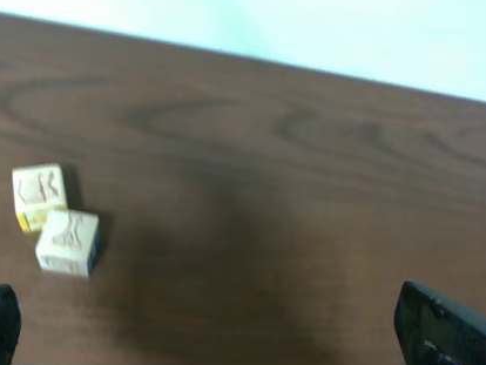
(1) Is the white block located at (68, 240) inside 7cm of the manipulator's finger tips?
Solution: Nope
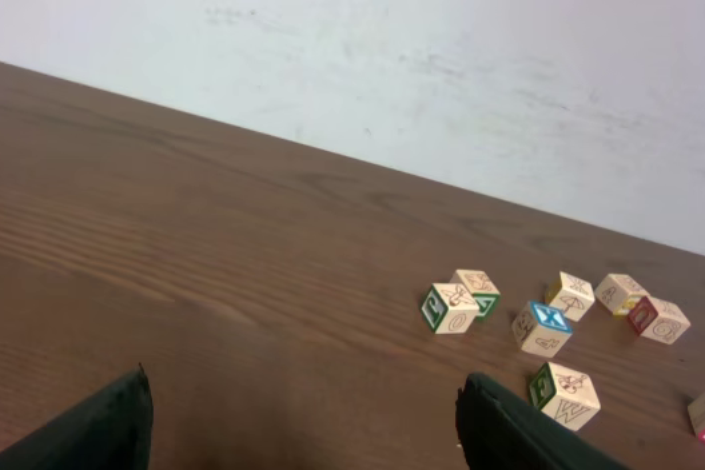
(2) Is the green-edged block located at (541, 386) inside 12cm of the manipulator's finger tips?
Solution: Nope
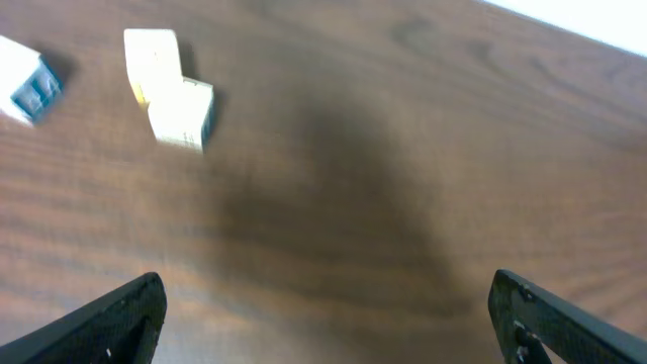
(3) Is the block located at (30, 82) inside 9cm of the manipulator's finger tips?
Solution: Nope
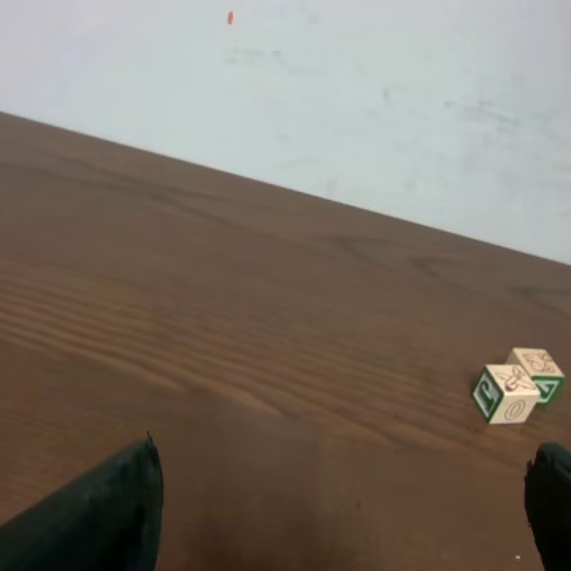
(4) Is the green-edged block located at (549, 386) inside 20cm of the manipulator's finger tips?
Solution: Nope
